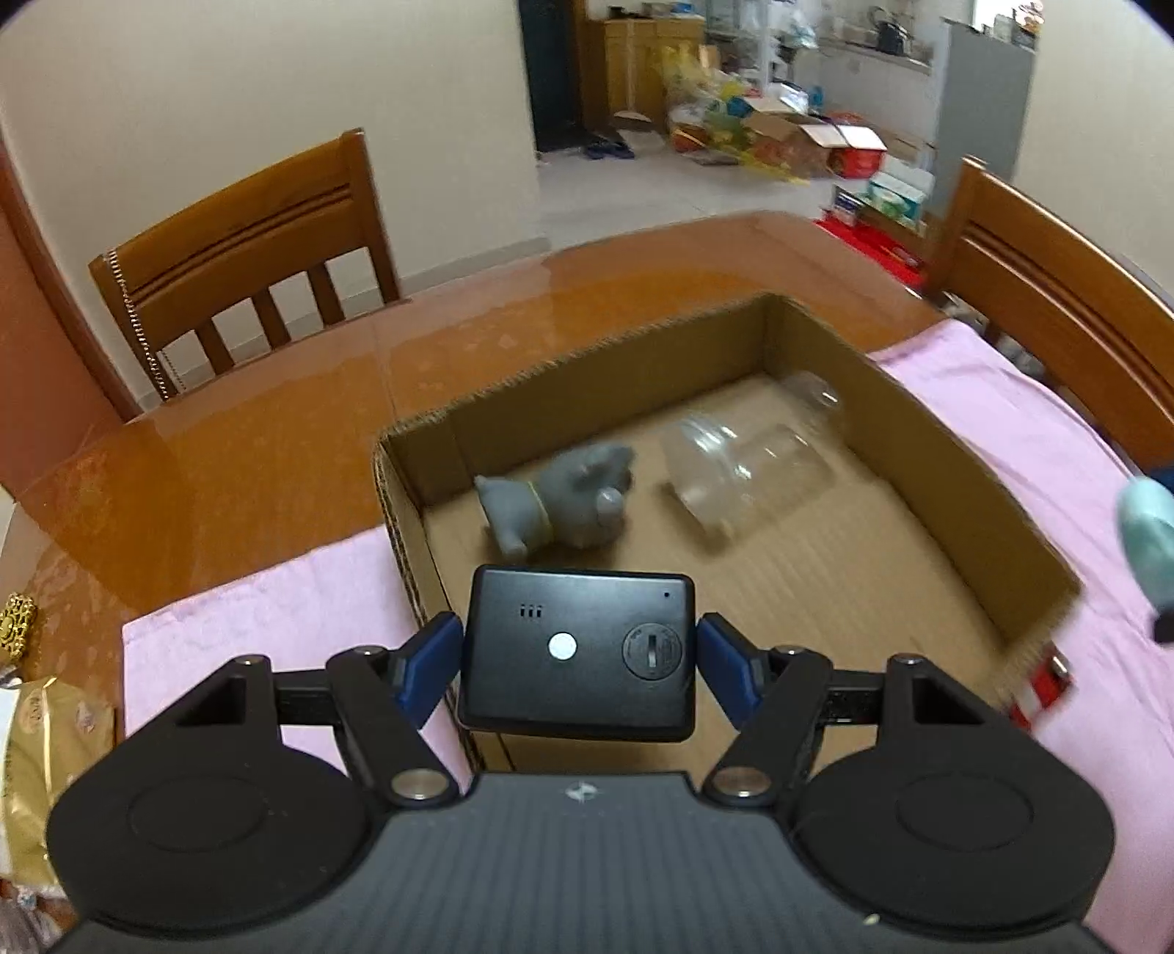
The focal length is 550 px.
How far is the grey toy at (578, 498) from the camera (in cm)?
24.1
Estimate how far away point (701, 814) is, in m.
0.06
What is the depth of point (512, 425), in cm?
28.3
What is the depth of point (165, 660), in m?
0.25
